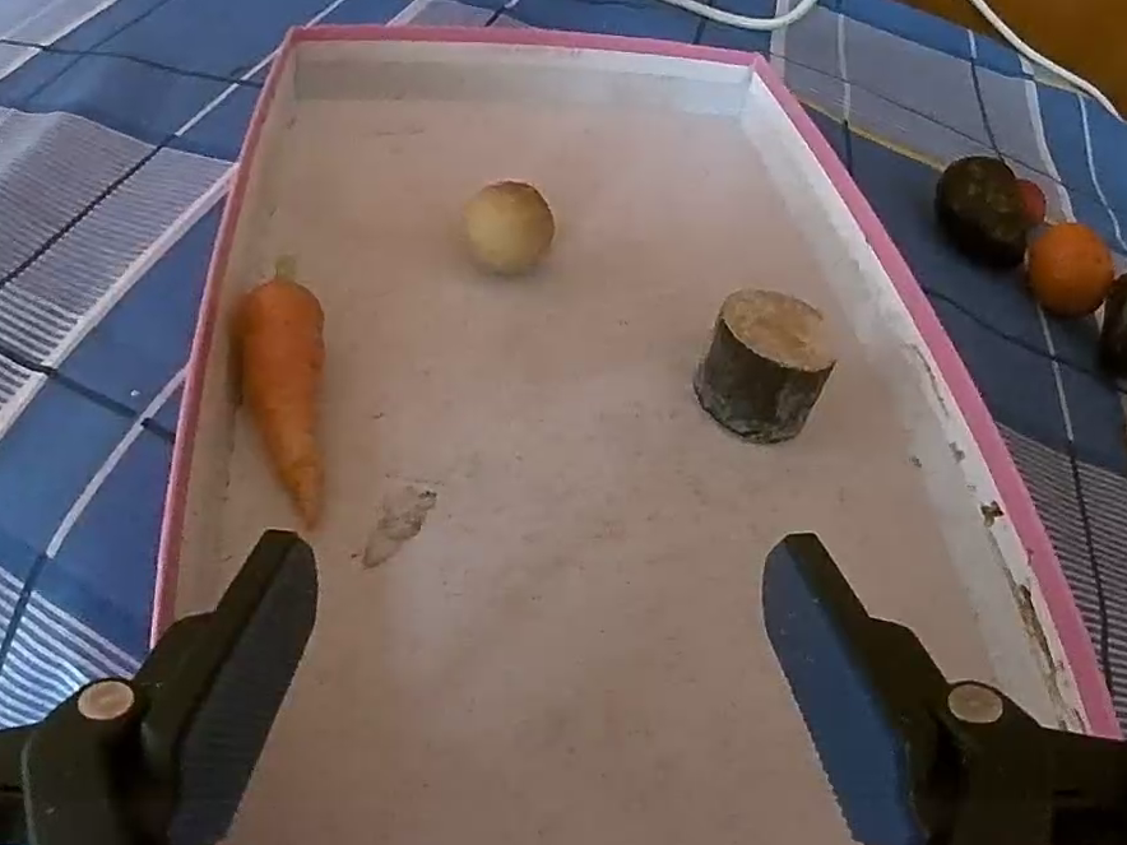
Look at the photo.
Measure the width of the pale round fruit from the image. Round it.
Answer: 1 inch.
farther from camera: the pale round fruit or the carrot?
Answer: The pale round fruit.
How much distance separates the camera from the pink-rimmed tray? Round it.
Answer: 5 inches.
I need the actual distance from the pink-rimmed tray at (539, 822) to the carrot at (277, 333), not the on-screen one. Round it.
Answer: 5 inches.
